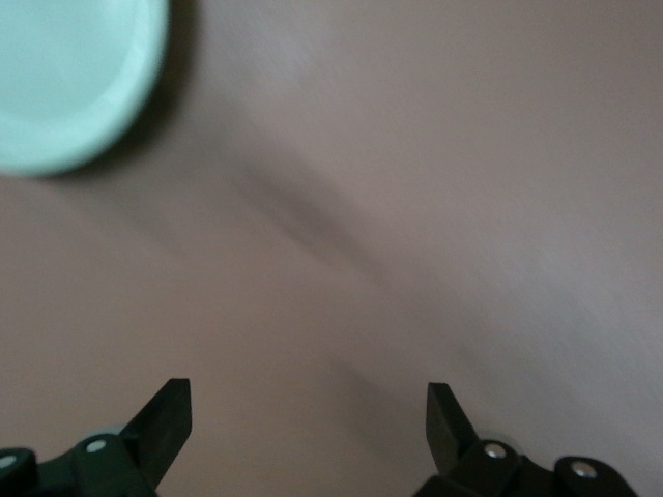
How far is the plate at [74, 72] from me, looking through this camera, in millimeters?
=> 240 mm.
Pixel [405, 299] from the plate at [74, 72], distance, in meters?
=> 0.247 m.
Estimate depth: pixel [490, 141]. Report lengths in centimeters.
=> 23.4 cm.
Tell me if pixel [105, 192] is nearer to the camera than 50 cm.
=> Yes.
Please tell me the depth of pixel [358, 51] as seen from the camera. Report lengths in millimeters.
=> 230 mm.
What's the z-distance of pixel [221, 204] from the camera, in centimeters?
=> 25.7 cm.
